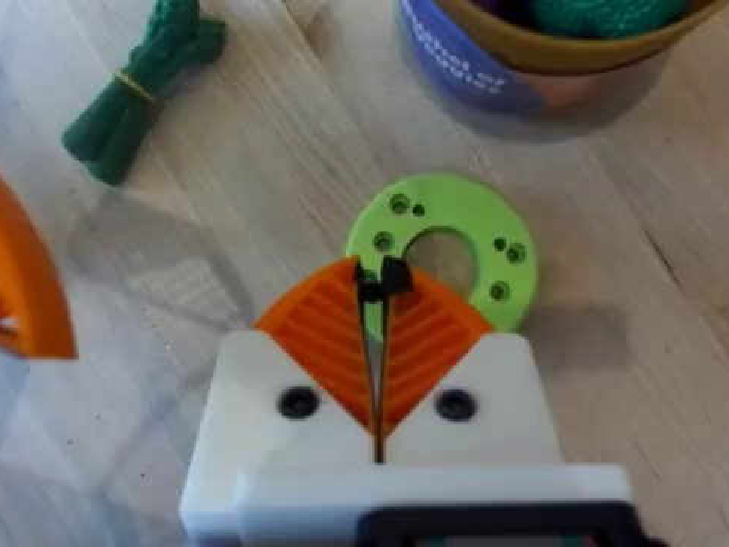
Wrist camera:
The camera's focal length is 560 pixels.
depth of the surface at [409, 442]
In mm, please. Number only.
135
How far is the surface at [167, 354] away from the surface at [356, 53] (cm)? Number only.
18
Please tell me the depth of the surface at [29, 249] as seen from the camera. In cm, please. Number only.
11
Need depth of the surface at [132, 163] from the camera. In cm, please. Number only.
28
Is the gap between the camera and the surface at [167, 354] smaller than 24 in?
Yes
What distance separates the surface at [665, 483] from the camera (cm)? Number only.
27
